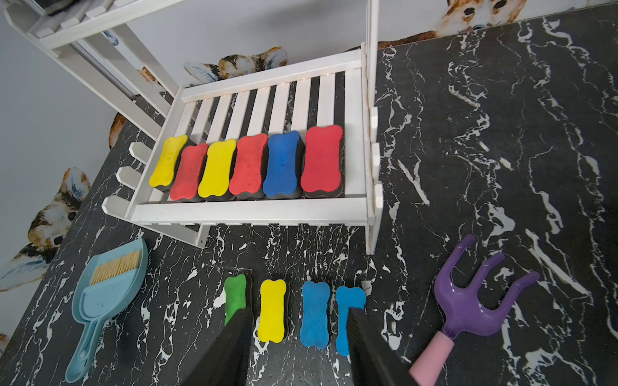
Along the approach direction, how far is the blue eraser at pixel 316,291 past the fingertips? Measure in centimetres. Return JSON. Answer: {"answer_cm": 14.1}
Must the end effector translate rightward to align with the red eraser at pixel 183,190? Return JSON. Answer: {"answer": false}
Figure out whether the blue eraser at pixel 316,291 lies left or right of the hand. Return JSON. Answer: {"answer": "right"}
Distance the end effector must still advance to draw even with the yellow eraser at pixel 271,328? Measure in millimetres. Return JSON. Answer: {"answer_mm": 119}
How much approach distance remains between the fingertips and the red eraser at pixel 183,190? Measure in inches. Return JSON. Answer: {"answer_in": 6.2}
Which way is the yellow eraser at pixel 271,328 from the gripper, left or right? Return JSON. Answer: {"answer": "left"}
